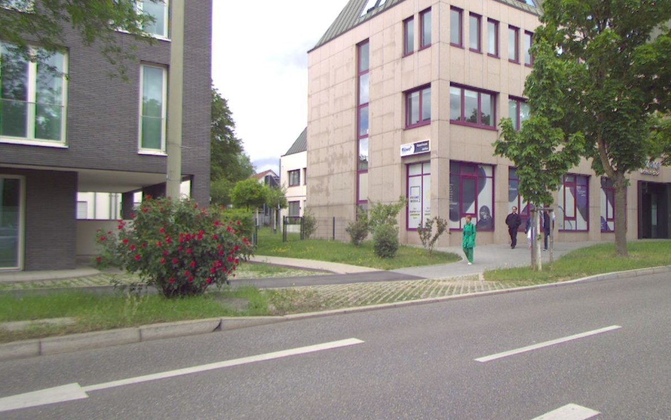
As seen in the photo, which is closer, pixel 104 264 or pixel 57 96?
pixel 104 264

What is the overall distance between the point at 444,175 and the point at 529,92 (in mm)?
8826

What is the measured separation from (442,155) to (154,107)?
1152cm

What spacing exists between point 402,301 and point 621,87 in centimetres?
1296

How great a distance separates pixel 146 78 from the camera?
57.9ft

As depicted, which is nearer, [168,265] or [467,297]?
[168,265]

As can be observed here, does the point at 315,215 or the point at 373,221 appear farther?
the point at 315,215

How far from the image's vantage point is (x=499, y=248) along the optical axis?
21.5 meters

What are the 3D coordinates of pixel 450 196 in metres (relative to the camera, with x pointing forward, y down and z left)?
(23.87, -0.57, -5.09)

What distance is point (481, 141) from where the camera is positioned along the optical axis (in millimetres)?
24582

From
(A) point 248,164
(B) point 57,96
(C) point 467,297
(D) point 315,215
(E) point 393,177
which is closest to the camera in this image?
(C) point 467,297

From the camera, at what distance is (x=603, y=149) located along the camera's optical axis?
17.7 meters

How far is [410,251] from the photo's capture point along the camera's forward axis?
20.2 meters

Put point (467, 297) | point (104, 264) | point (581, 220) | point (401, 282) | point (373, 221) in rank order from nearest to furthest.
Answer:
point (104, 264) < point (467, 297) < point (401, 282) < point (373, 221) < point (581, 220)

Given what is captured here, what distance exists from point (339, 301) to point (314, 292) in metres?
1.16

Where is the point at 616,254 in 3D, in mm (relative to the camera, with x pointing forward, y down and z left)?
(17197, 1401, -9099)

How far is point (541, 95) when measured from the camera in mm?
14294

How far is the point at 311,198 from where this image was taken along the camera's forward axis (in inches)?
1296

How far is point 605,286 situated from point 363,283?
529cm

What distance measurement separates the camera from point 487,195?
82.1ft

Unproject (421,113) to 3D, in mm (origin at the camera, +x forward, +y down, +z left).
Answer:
(24711, -4189, -3912)

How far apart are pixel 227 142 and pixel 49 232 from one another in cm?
4574

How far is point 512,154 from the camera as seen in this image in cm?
1428
